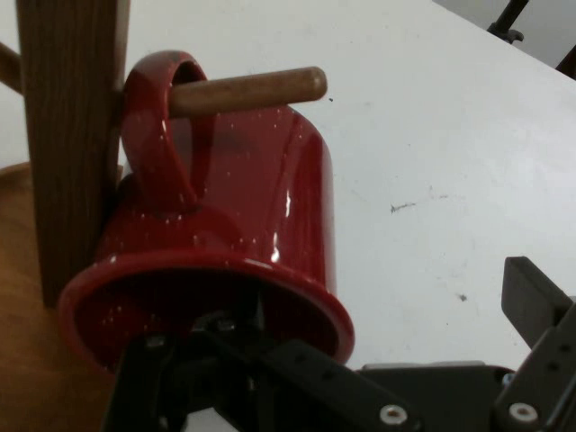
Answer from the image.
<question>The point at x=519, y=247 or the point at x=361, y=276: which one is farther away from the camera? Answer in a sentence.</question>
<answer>I'd go with the point at x=519, y=247.</answer>
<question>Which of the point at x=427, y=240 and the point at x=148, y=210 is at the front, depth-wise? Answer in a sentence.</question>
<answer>That would be the point at x=148, y=210.</answer>
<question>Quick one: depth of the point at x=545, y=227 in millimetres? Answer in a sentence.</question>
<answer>The point at x=545, y=227 sits about 395 mm away.</answer>
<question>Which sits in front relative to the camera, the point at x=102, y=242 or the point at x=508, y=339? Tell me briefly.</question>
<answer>Going with the point at x=102, y=242.</answer>
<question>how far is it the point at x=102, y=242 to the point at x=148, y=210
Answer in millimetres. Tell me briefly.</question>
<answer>Roughly 21 mm in a straight line.</answer>
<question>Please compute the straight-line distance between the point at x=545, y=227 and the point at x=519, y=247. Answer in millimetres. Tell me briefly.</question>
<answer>36 mm or so.</answer>
